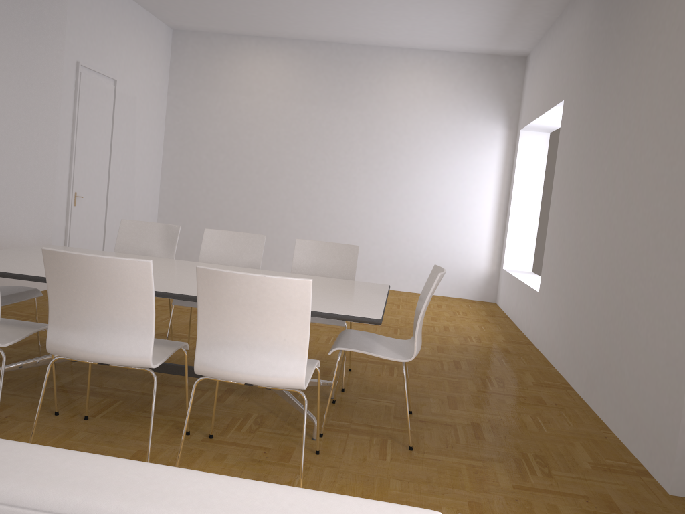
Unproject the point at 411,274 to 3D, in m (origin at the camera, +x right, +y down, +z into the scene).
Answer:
(1.02, 0.44, 8.70)

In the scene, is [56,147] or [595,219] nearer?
[595,219]

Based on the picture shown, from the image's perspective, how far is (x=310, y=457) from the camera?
2863mm

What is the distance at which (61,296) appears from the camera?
98.4 inches

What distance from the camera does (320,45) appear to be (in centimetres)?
863

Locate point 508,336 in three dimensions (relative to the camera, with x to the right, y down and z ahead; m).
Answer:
(1.75, 0.97, 6.23)

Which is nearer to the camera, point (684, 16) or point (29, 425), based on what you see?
point (29, 425)

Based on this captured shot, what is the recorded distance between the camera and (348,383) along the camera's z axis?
4085 millimetres

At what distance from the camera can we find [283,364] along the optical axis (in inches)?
95.3

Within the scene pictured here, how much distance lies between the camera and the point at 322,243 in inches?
173

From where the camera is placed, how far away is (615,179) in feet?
13.5

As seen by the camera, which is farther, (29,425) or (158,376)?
(158,376)

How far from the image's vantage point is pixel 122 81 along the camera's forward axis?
7.55m

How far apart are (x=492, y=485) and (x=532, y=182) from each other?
20.0 ft

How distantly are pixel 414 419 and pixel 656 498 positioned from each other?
1.29 metres

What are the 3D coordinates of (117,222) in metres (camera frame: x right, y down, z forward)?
(-2.97, -0.29, 7.83)

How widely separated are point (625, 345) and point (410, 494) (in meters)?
1.83

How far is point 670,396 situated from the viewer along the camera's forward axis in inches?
117

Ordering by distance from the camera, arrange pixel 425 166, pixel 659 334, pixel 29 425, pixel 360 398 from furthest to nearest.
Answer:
pixel 425 166
pixel 360 398
pixel 659 334
pixel 29 425

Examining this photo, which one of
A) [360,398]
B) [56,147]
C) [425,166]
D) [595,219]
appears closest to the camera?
[360,398]

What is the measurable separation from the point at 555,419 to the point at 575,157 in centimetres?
246

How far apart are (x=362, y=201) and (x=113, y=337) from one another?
6.42m

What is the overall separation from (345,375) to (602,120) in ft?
9.04
